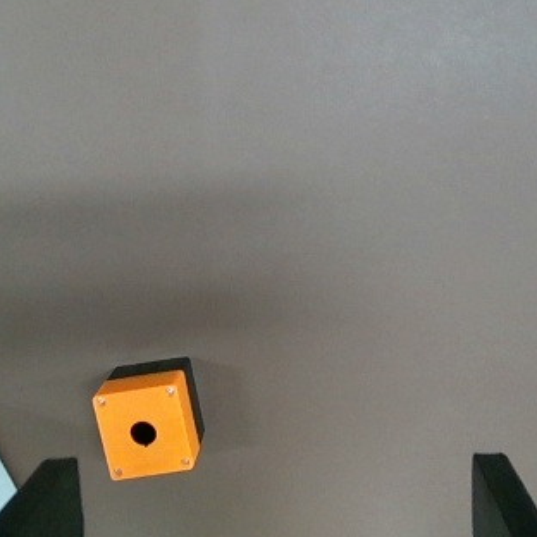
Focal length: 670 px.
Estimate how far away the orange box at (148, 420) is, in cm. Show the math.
Actual size ~ 9.7 cm
Endpoints: (140, 363), (157, 474)
Size in the image = sqrt((157 - 140)**2 + (474 - 363)**2) = 112 px
Distance = focal length * actual size / size in the image = 670 * 9.7 / 112 = 58.0 cm
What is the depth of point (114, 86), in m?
0.565
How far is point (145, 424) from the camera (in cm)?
56.8
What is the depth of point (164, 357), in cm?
61.2
